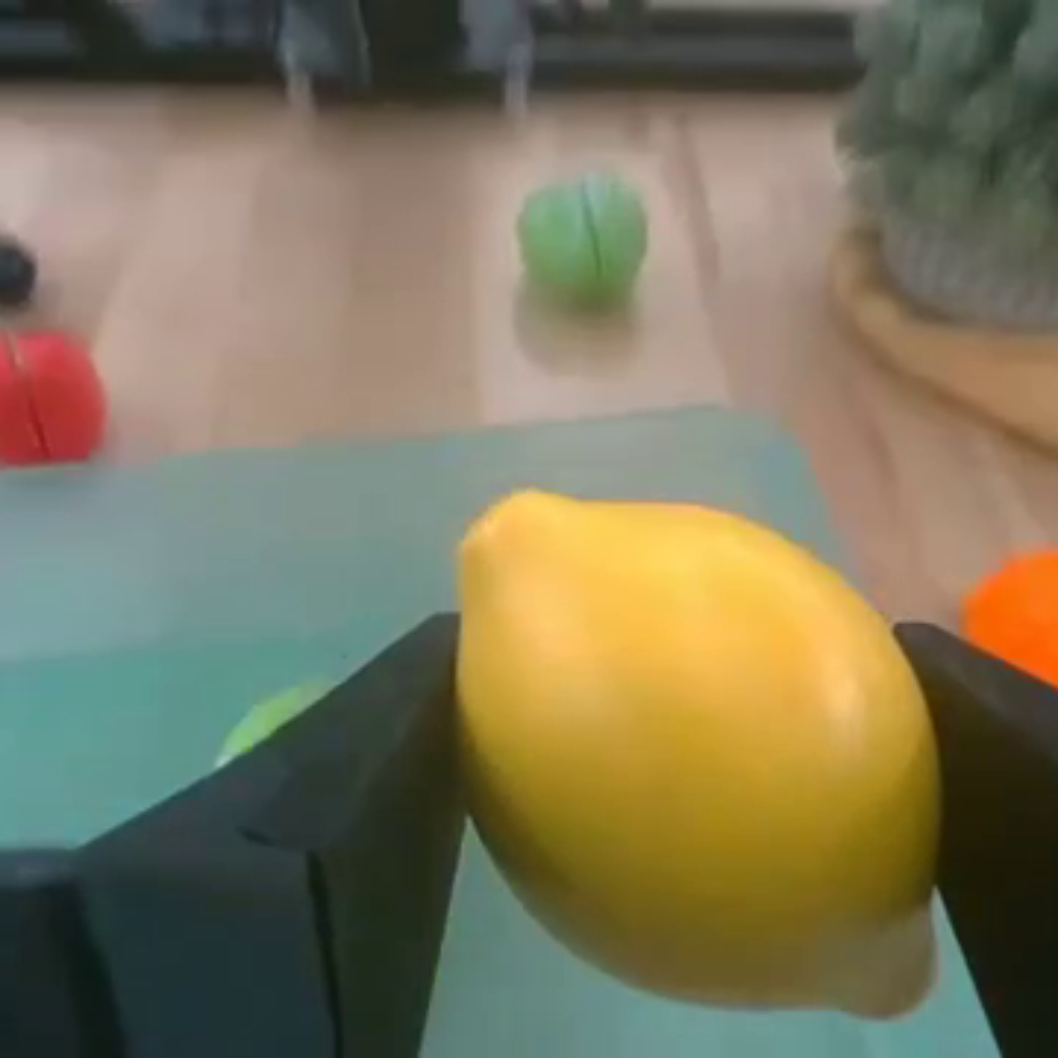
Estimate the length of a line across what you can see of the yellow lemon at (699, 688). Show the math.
Actual span: about 4.3 cm
Endpoints: (687, 996), (706, 509)
Span in the image = sqrt((706 - 687)^2 + (996 - 509)^2) = 487 px
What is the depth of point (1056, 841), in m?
0.072
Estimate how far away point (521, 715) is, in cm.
8.3
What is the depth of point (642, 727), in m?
0.078
